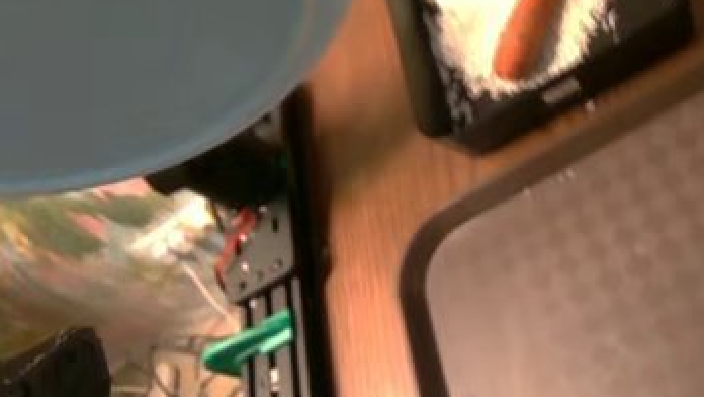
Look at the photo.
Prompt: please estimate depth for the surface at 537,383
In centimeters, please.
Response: about 34.7 centimeters

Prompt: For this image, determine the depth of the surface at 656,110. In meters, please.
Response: about 0.356 meters

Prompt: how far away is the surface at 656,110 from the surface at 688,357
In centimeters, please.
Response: about 13.6 centimeters

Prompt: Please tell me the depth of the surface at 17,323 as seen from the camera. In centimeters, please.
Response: about 164.2 centimeters

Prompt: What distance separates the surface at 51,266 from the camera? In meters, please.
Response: about 1.604 meters

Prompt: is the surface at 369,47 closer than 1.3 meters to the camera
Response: yes

